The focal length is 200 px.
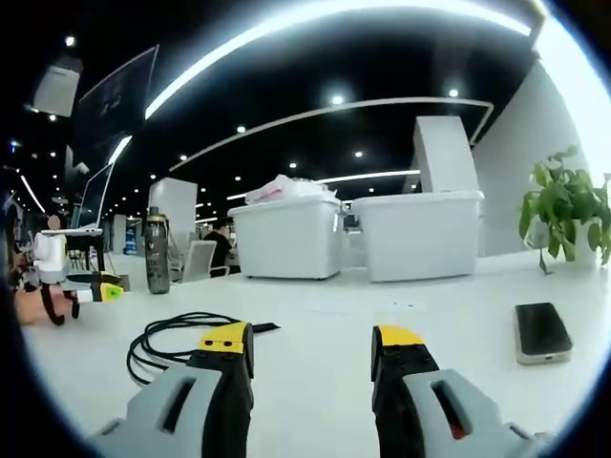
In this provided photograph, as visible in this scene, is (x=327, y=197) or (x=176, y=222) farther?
(x=176, y=222)

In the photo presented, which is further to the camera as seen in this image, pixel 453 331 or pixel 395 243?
pixel 395 243

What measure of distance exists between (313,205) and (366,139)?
12.037 ft

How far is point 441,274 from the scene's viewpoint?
1.598 feet

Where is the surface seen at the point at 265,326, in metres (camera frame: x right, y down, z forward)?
(-0.074, 0.143, 0.266)

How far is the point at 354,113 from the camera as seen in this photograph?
2933 mm

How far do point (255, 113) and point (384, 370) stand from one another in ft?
11.549

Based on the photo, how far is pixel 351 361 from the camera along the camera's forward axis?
0.179 m

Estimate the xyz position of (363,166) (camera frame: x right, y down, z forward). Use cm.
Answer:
(119.0, -160.9, 486.2)

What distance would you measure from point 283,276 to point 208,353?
64.9cm

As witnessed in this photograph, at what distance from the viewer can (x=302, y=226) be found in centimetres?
66.0

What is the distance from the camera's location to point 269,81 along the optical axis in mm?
2158

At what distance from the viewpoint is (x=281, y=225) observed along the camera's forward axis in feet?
2.247

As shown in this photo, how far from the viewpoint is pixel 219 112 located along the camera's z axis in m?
2.600

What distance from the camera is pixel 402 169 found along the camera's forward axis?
4.814m

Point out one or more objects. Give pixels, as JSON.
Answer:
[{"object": "phone", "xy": [542, 331]}]

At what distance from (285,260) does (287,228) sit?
0.111 meters

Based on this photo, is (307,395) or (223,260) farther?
(223,260)
